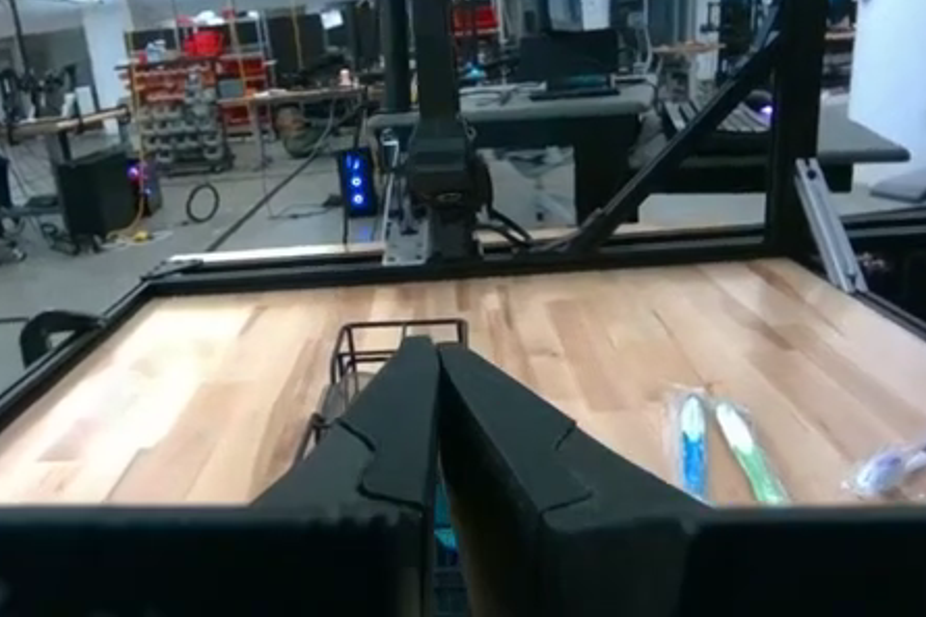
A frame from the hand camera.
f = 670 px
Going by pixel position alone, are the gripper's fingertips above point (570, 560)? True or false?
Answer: true
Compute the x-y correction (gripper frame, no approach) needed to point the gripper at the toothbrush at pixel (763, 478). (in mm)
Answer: 221 millimeters to the right, 209 millimeters down
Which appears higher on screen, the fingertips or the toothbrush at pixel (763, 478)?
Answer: the fingertips
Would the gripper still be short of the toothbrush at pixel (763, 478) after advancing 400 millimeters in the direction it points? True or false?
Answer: false
